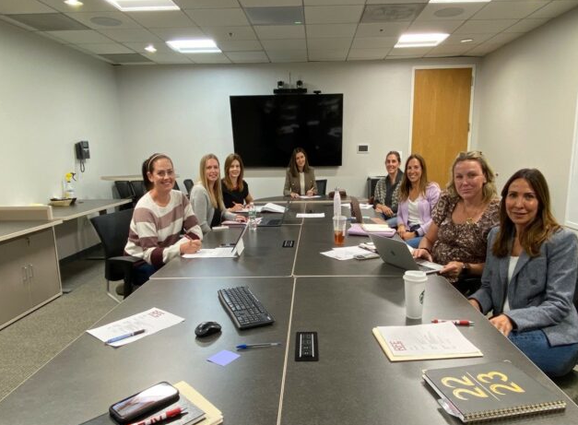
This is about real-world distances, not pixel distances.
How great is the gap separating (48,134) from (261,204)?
9.09 feet

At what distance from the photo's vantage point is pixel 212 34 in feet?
14.9

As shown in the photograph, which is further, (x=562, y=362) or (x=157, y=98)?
(x=157, y=98)

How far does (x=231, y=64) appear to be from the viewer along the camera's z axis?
618 cm

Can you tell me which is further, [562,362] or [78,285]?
[78,285]

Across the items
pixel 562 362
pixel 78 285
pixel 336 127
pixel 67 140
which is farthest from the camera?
pixel 336 127

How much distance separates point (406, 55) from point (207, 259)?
4.95 metres

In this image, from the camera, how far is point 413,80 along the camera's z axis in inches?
235

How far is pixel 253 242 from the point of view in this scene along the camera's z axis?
2.65m

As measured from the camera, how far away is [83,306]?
3602 millimetres

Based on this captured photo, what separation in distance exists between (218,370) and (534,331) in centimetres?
123

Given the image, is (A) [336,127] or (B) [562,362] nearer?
(B) [562,362]

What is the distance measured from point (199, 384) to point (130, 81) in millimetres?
6428

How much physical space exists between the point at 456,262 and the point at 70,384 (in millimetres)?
1882

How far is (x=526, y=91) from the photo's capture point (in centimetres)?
453

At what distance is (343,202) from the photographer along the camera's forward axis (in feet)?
13.7

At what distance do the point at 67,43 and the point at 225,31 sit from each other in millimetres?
2179

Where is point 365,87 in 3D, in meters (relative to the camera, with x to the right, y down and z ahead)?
(1.29, -2.10, 6.11)

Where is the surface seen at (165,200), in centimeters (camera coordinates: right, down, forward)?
(-90, -9, 272)

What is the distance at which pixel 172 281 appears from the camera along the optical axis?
1899mm

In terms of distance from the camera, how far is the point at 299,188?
17.7 feet

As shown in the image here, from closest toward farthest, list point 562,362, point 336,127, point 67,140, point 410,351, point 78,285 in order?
point 410,351 < point 562,362 < point 78,285 < point 67,140 < point 336,127

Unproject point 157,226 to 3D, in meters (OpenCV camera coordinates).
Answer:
(-0.93, 0.10, 2.64)
